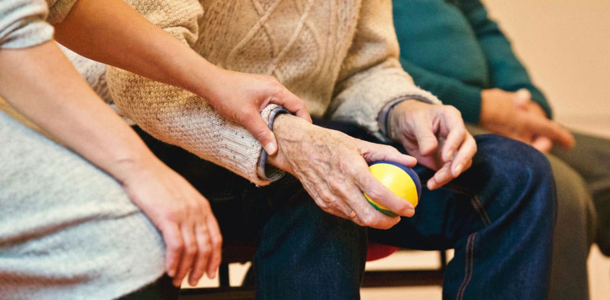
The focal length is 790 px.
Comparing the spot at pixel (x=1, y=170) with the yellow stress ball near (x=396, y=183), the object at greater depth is the yellow stress ball near (x=396, y=183).
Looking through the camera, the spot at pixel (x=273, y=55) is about 106.3 centimetres away.
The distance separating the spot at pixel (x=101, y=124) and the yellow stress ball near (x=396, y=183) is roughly 30.9 centimetres.
